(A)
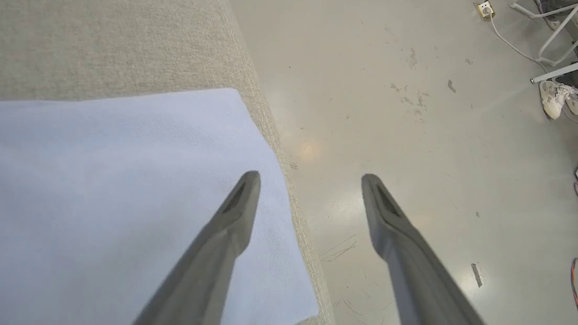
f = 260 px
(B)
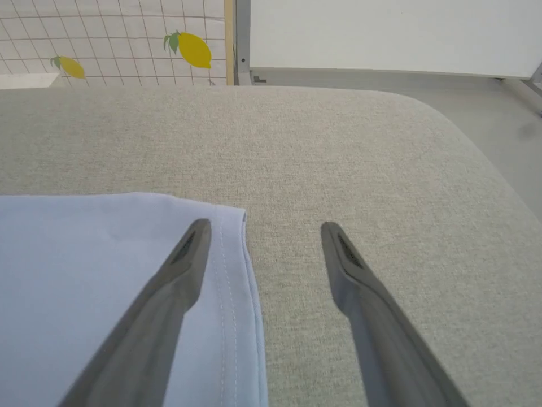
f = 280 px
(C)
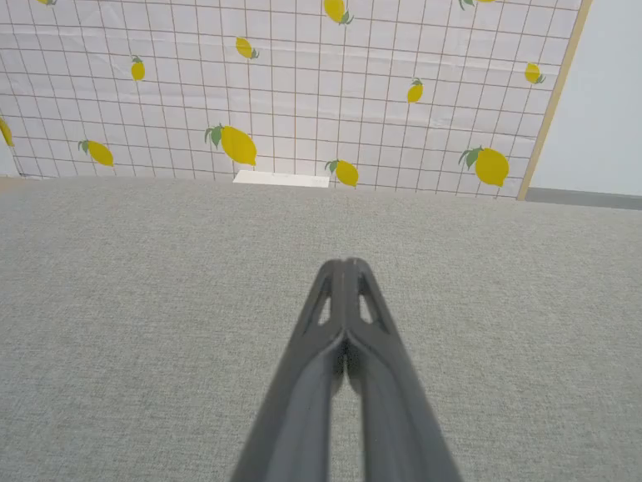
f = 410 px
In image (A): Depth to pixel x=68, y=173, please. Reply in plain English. It's about 0.149 meters away.
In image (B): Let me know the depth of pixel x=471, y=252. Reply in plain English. It's 0.210 meters away.
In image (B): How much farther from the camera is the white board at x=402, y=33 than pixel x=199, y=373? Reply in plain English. I'd say 0.766 meters.
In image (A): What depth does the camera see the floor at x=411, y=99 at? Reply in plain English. Roughly 0.796 meters.
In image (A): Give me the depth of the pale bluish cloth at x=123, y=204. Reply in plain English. The pale bluish cloth at x=123, y=204 sits about 0.159 meters away.
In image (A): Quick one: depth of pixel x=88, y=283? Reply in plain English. I'd say 0.140 meters.
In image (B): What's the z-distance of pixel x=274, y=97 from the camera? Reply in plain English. 0.320 meters from the camera.
